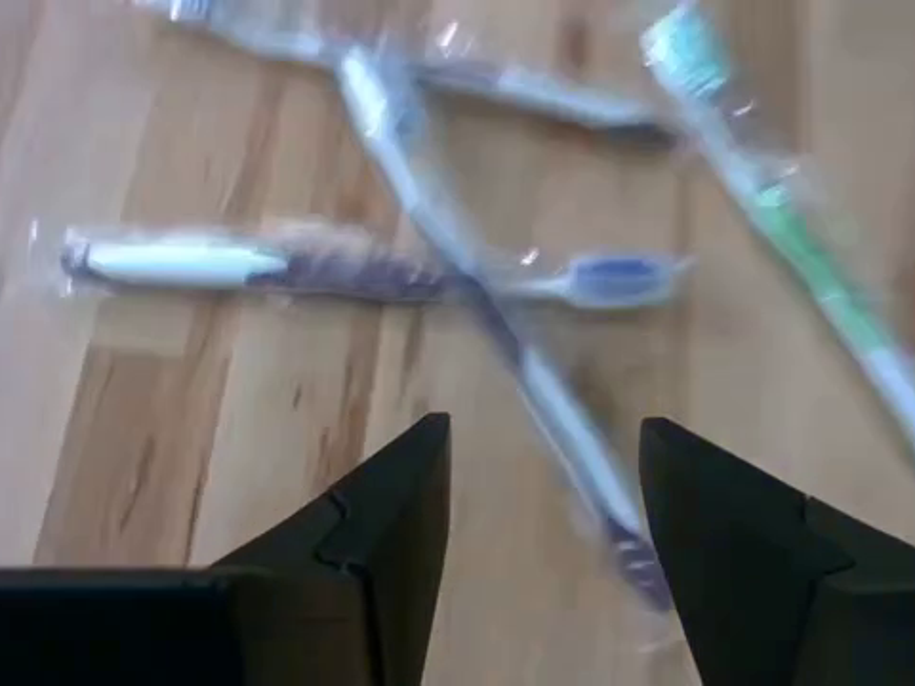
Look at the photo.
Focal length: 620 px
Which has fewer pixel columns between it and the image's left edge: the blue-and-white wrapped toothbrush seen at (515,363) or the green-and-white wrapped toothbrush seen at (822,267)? the blue-and-white wrapped toothbrush
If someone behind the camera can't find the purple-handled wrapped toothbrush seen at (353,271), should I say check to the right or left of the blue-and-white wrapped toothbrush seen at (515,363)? left
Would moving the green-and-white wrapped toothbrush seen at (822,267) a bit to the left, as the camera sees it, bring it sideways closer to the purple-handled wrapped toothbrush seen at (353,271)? yes
